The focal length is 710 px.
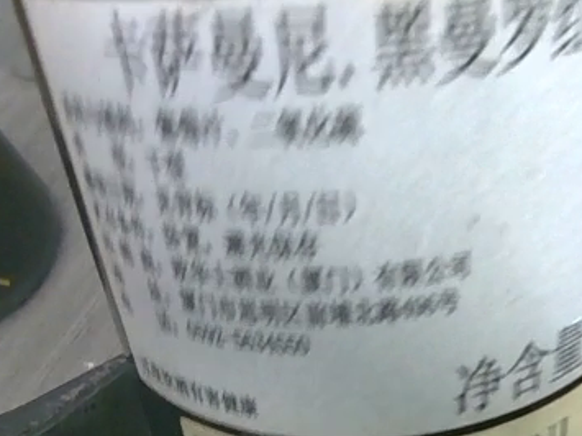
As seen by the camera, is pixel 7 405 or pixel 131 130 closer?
pixel 131 130

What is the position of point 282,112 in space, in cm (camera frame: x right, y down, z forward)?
(0.0, -0.8, 5.8)

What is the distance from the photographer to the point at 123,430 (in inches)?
5.10

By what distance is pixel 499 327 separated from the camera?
64 mm

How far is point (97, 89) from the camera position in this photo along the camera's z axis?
6.5cm

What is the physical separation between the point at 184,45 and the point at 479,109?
24 mm

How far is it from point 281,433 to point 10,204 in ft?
0.650

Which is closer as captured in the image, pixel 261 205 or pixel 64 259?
pixel 261 205

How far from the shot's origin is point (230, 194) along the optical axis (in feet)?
0.203

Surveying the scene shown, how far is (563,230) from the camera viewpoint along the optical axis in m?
0.063

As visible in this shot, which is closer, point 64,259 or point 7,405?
point 7,405

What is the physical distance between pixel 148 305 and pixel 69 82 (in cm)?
2.3

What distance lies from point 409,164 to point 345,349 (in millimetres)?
19

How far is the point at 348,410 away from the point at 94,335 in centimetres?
20.3

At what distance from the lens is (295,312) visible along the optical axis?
0.213 feet

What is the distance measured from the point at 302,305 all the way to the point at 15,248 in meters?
0.209

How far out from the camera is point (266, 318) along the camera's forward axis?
6.6 centimetres

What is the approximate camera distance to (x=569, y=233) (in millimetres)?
63

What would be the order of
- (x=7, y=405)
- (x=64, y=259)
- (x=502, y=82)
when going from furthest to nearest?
(x=64, y=259) → (x=7, y=405) → (x=502, y=82)

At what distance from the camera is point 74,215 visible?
0.934 ft

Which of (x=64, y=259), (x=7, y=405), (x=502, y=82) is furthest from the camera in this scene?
(x=64, y=259)

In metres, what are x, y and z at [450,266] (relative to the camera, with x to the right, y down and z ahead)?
(0.014, 0.004, 0.061)

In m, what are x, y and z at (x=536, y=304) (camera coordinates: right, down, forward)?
(0.023, 0.008, 0.065)
